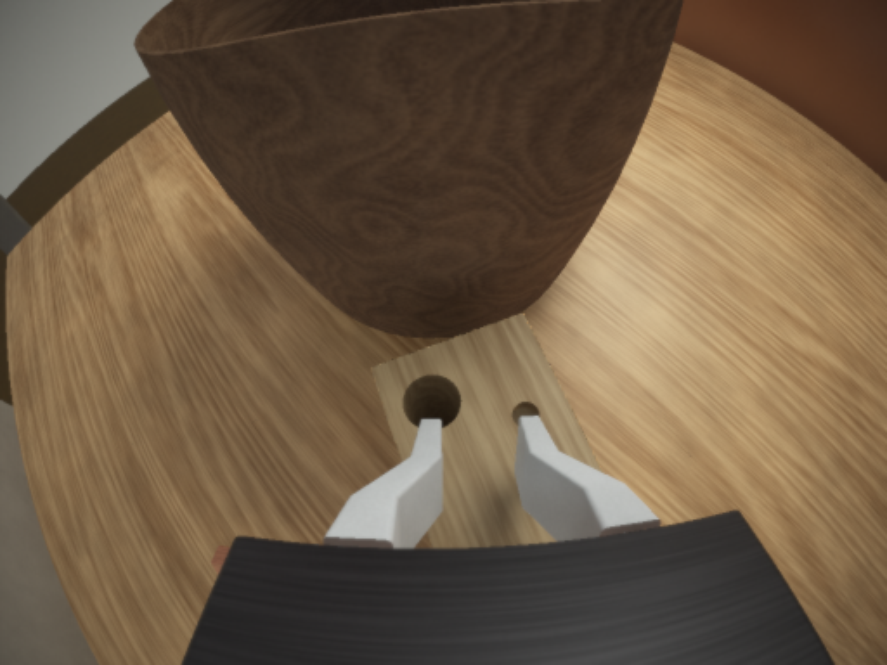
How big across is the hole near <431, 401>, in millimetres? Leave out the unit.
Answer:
20
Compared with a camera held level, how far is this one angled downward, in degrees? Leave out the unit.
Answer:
62
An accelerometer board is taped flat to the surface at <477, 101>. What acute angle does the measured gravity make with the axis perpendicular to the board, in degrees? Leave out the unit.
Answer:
89
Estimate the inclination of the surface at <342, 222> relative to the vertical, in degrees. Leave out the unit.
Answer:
5
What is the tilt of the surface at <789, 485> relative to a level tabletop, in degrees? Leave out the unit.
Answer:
0
